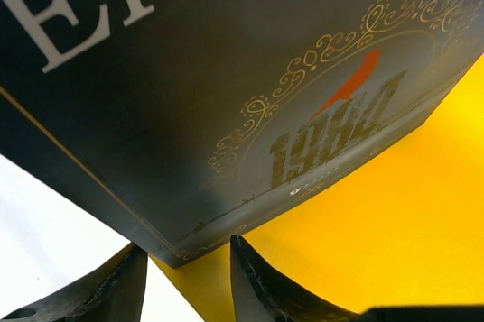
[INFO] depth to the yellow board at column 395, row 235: 16.8 cm.
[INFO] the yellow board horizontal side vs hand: Right.
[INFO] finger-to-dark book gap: 8.7 cm.
